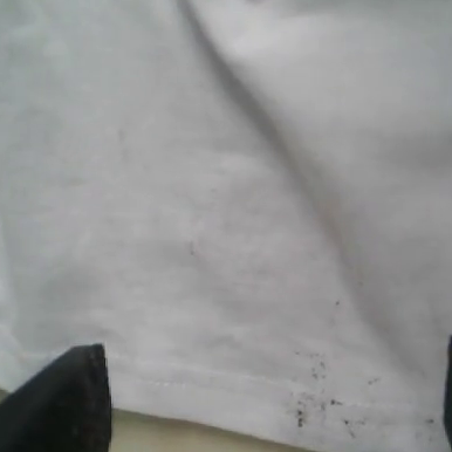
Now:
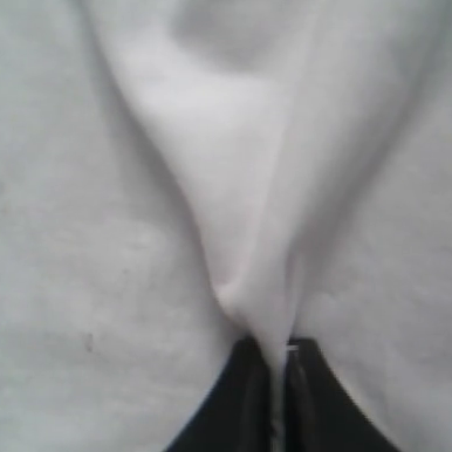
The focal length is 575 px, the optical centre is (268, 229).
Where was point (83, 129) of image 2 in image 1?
[175, 84]
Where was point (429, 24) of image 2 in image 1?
out of view
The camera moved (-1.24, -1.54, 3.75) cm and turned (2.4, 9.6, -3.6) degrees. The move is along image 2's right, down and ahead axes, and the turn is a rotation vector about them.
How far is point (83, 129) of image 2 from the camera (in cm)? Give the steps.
Match in image 1: (175, 84)
Lens distortion: small
Without the rotation = (175, 84) rotated by (-2.4, -9.6, 3.6) degrees = (83, 95)
Parallax in y = 95 - 129 = -34 px
Pixels from centre = 95 - 229 = -134 px
Depth = (focal length · move down - pixels from centre · move ahead) / parallax = (575 · (-1.54) - (-134) · 3.75) / (-34) = (-885.5 - (-502.5)) / (-34) = -383 / (-34) = 11.3 cm
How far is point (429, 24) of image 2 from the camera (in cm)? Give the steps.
Match in image 1: out of view, so can't triangulate
Estimated depth ≈ 10.3 cm
